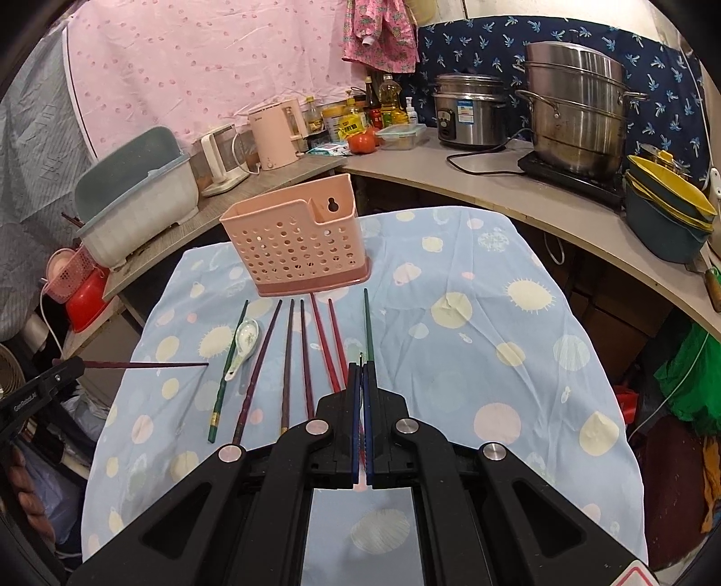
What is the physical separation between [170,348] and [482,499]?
19.08 inches

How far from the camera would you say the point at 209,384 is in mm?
322

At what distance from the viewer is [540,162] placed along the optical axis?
20.64 inches

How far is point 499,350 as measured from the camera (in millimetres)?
274

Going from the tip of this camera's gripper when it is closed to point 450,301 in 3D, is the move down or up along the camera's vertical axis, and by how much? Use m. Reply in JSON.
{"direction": "up", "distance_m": 0.039}

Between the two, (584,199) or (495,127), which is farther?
(495,127)

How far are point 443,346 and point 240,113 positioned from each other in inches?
41.59

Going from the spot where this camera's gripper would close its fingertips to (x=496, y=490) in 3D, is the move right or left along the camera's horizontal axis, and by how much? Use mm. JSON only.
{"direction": "right", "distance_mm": 28}

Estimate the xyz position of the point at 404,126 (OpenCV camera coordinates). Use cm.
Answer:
(15.0, -63.4, 85.2)

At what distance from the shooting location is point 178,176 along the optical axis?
579mm

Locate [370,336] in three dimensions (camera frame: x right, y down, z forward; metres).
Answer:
(0.009, 0.039, 0.332)

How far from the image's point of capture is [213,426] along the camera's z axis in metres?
0.272

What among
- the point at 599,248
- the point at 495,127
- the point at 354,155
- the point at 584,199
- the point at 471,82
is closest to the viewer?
the point at 599,248

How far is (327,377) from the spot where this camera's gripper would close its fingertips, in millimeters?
187

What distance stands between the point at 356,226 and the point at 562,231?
1.176ft

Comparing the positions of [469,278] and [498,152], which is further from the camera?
[498,152]

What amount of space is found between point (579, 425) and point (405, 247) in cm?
35.6

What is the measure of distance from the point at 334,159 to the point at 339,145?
151 mm

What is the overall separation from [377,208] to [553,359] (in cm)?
84.5

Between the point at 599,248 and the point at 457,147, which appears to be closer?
the point at 599,248

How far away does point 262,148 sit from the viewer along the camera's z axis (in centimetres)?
81.1

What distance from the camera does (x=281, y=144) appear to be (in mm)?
807

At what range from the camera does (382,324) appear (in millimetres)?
342

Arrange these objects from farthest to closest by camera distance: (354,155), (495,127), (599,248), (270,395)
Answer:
(354,155)
(495,127)
(599,248)
(270,395)

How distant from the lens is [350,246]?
0.373m

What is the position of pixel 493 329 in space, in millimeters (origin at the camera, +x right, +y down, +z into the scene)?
(149, 30, 295)

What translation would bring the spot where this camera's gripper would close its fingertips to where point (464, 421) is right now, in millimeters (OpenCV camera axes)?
(93, 74, 103)
